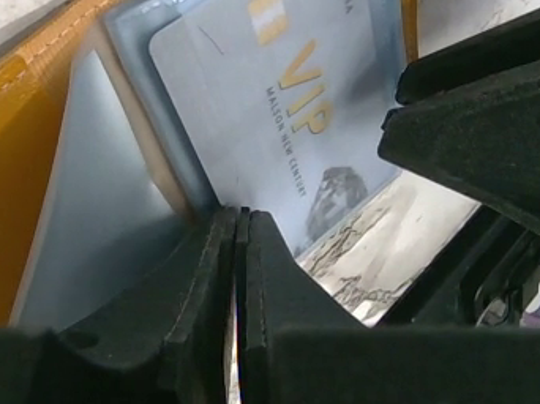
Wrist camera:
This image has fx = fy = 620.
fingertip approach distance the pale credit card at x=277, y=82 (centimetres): 2.0
